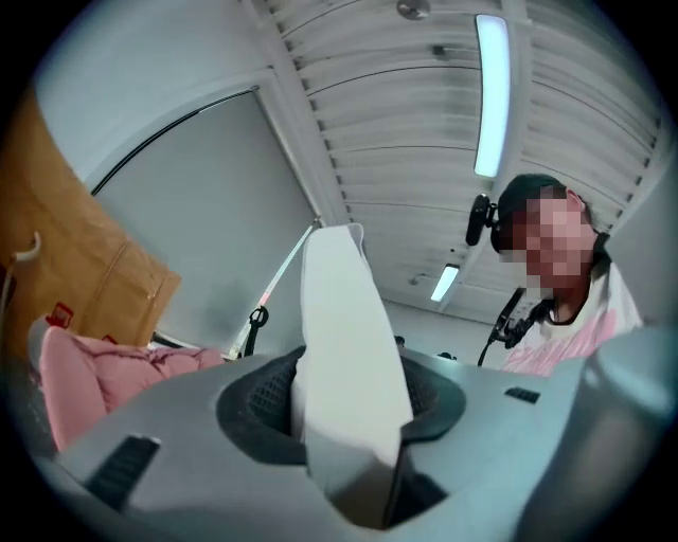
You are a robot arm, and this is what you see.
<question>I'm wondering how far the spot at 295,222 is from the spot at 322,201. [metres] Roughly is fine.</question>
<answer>0.4 m</answer>
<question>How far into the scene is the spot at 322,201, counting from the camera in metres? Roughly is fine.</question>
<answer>1.7 m</answer>
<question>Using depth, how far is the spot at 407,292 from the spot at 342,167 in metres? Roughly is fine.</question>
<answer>3.0 m</answer>
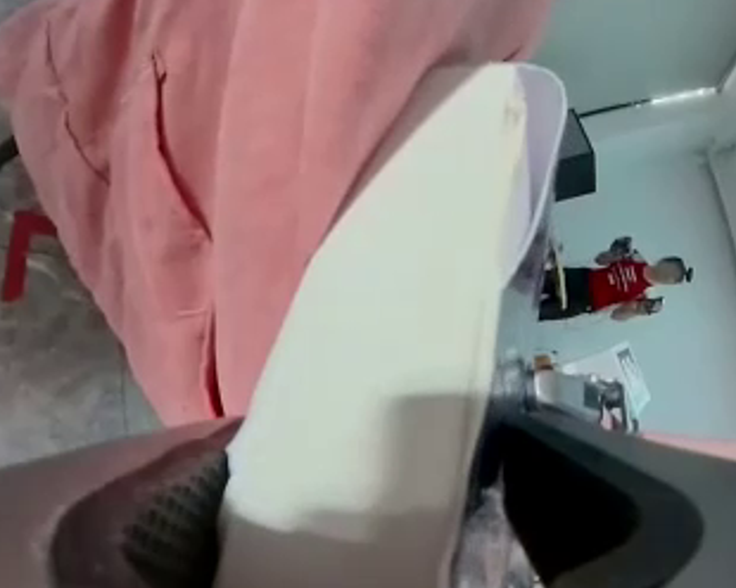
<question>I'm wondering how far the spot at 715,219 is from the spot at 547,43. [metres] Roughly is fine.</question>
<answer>2.7 m</answer>
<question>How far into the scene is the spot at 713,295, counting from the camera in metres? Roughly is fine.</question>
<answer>2.6 m</answer>
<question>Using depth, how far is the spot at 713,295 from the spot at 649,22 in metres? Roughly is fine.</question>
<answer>2.6 m</answer>
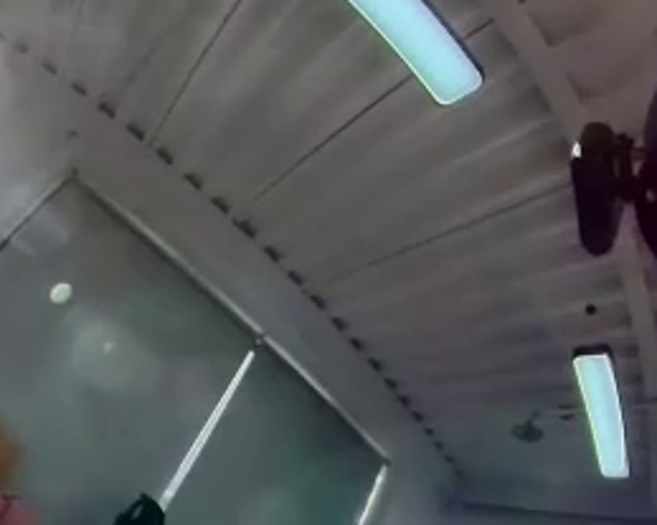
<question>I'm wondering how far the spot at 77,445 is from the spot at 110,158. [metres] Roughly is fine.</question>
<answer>1.7 m</answer>
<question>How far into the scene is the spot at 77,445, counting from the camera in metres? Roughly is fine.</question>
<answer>1.6 m</answer>
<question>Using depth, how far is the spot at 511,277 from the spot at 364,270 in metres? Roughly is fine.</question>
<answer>0.8 m</answer>
